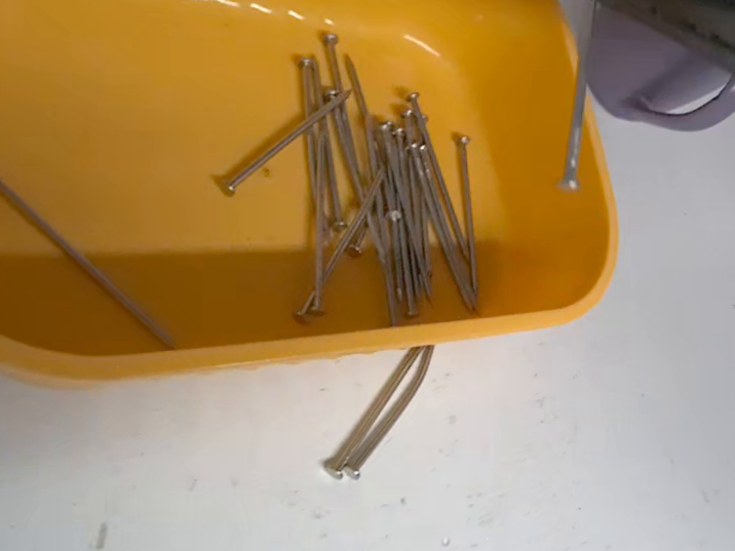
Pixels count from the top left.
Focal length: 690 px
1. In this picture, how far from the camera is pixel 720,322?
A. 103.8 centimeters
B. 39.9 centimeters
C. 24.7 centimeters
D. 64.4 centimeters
B.
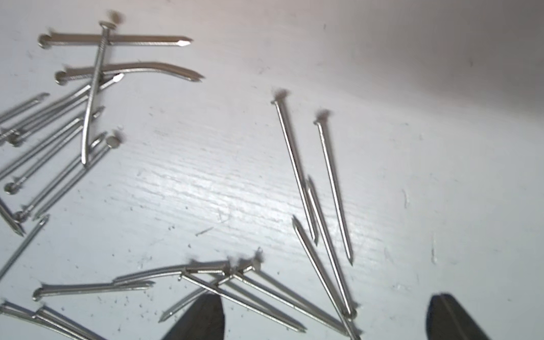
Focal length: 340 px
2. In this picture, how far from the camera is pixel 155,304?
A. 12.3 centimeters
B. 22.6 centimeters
B.
